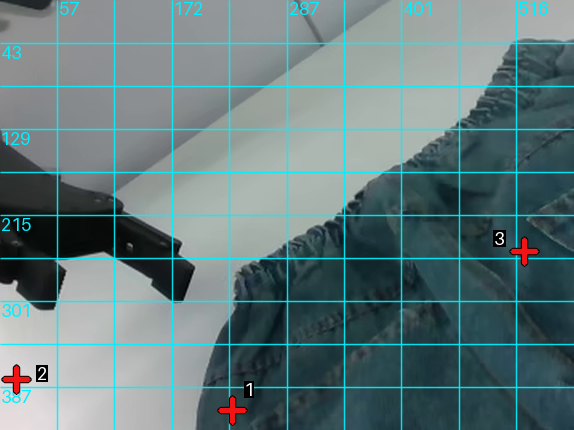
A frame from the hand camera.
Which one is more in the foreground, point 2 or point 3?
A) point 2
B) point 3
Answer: B
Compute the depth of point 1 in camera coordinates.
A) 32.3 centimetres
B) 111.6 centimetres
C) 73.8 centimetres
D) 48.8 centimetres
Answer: D
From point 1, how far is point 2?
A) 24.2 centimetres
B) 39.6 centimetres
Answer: A
